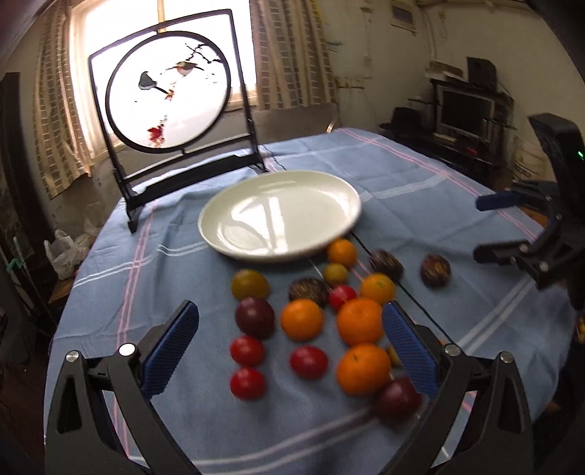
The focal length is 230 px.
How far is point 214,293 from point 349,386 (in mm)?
187

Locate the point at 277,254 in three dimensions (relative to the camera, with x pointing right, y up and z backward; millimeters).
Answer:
(-13, -15, -250)

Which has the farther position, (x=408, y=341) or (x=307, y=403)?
(x=307, y=403)

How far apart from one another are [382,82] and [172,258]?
156.0 centimetres

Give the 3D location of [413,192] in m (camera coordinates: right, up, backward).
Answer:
(0.244, 0.094, -0.388)

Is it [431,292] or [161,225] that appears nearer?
[431,292]

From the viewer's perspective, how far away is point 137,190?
59.0cm

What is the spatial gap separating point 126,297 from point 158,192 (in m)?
0.299

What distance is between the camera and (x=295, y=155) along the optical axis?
0.626m

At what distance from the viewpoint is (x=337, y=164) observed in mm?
538

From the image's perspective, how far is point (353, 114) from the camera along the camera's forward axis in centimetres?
118.9

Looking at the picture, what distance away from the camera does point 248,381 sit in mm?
149

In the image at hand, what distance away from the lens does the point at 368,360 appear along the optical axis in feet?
0.464

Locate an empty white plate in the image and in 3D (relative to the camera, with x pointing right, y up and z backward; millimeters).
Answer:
[282, 216], at (-12, 40, -366)

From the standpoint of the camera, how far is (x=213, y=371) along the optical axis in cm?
17.7

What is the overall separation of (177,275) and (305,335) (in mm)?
203

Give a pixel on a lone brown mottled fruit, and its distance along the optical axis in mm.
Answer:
[435,270], 215 mm

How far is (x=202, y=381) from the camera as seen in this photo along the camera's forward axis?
16.9cm

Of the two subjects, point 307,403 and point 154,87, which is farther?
point 154,87
